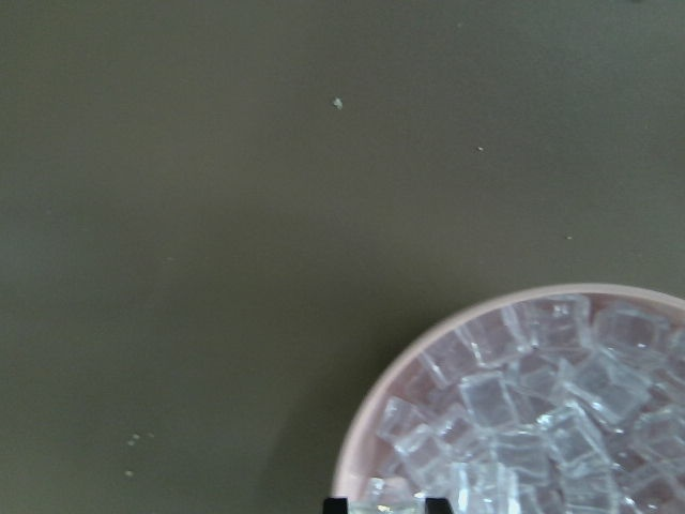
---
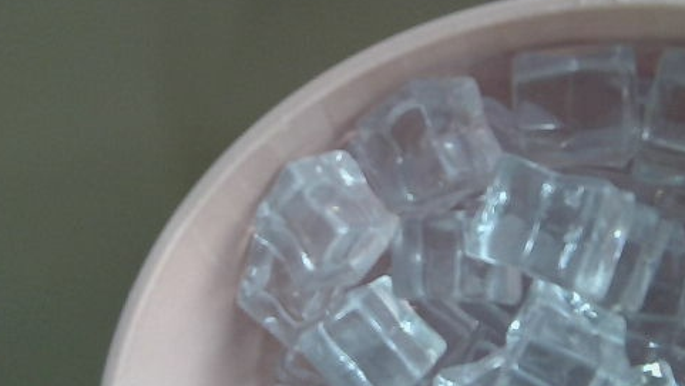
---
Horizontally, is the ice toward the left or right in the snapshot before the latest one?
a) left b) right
b
